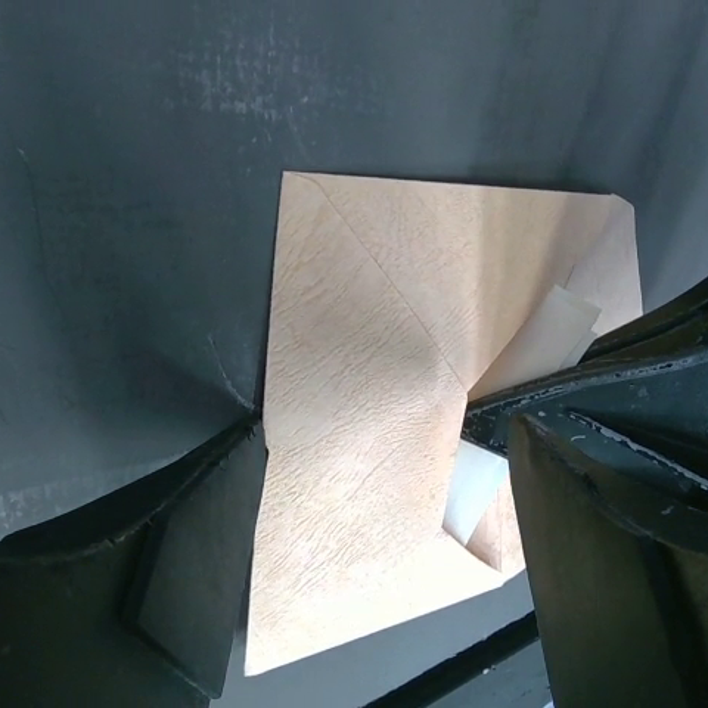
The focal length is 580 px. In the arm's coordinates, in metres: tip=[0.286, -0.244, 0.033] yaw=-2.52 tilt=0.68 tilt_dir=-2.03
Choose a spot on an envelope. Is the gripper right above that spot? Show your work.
Envelope: at (407, 283)
Where the gripper would land: (347, 395)
Gap right in the picture ≈ 0.020 m
Gap up in the picture ≈ 0.029 m
Picture right, in the arm's axes = (cos(yaw), sin(yaw)) = (cos(-2.52), sin(-2.52)) = (-0.813, -0.582)
Picture up, in the arm's axes = (-sin(yaw), cos(yaw)) = (0.582, -0.813)
Move = gap right * picture right + gap up * picture up = 0.020 * (-0.813, -0.582) + 0.029 * (0.582, -0.813) = (0.001, -0.035) m
New position = tip + move = (0.286, -0.244) + (0.001, -0.035) = (0.287, -0.279) m
Distance to move = sqrt(0.001^2 + (-0.035)^2) = 0.035 m
Lined up (within 0.02 m)? 0.035 >= 0.02, so no
